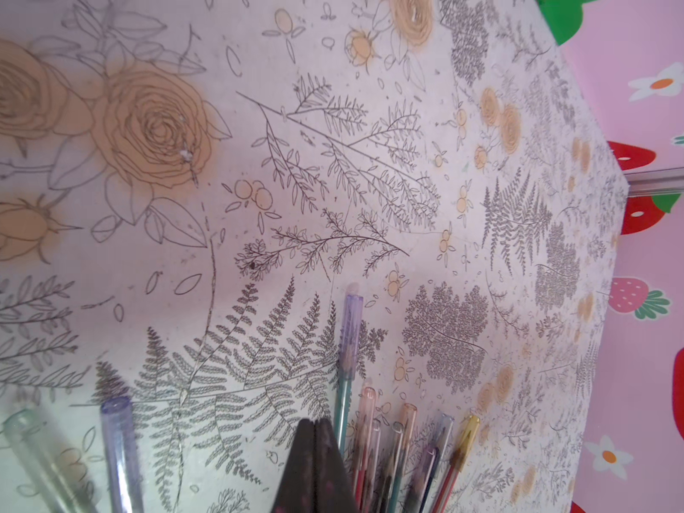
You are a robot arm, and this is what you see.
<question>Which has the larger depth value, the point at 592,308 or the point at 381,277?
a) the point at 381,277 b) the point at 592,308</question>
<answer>b) the point at 592,308</answer>
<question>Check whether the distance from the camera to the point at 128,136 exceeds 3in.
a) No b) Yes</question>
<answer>b) Yes</answer>
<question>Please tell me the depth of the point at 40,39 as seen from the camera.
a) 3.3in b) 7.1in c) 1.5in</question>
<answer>a) 3.3in</answer>
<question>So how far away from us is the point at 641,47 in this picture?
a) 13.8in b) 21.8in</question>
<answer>a) 13.8in</answer>
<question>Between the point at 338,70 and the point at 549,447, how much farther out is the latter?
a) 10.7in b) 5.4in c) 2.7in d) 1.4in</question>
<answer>a) 10.7in</answer>
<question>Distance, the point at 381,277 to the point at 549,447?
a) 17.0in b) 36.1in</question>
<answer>a) 17.0in</answer>
